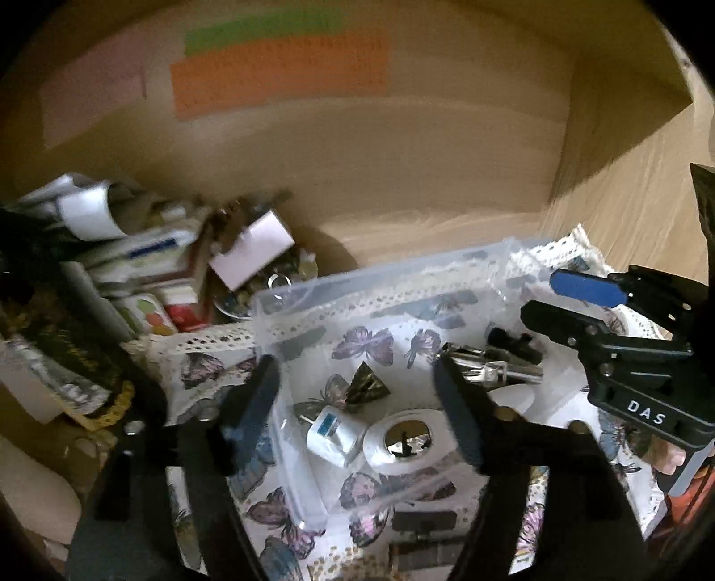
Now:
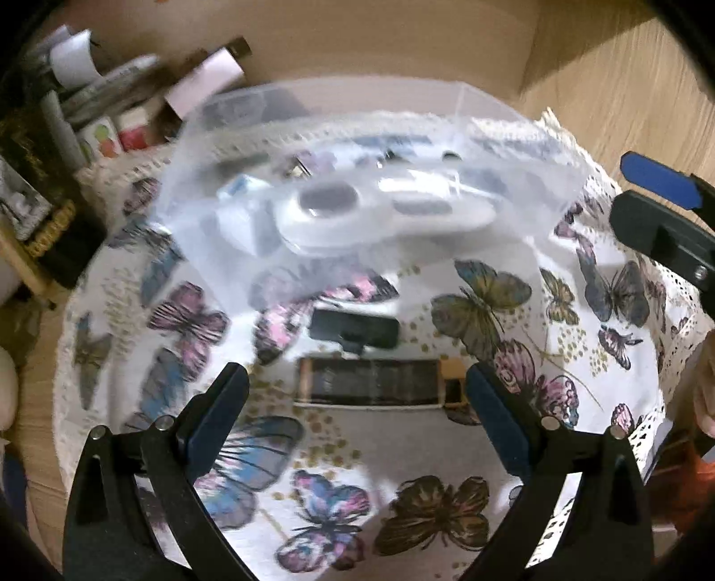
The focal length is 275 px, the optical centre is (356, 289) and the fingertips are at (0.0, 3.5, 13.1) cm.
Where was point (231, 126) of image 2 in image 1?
[289, 308]
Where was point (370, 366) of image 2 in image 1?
[437, 545]
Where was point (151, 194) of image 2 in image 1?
[210, 372]
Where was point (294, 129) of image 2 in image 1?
[348, 302]
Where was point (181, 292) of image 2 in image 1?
[276, 494]
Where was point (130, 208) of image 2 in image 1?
[189, 379]
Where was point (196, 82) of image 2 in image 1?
[245, 252]
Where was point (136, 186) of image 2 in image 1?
[193, 359]
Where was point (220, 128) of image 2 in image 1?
[278, 312]
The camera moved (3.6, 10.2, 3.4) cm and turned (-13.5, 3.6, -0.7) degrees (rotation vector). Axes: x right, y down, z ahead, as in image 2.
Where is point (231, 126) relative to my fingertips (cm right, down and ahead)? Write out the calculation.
Same point in image 1: (289, 308)
Lens distortion: too large to triangulate
Depth by eye ≈ 18.4 cm
Right of the camera ≈ -10.5 cm
Down from the camera ≈ -13.7 cm
Offset = (right, down, depth) - fingertips = (-10.5, -13.7, 18.4) - (0.0, 3.5, 13.1) = (-10.5, -17.2, 5.3) cm
Between the fingers? no
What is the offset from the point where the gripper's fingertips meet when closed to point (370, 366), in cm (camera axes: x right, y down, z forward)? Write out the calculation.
Same point in image 1: (437, 545)
Lens distortion: too large to triangulate
Depth by eye ≈ 11.7 cm
Right of the camera = (x - centre x) · depth / focal length = (370 - 356) · 11.7 / 275 = 0.6 cm
Down from the camera = (y - centre y) · depth / focal length = (366 - 289) · 11.7 / 275 = 3.3 cm
Offset = (right, down, depth) - fingertips = (0.6, 3.3, 11.7) - (0.0, 3.5, 13.1) = (0.6, -0.2, -1.4) cm
Between the fingers? yes
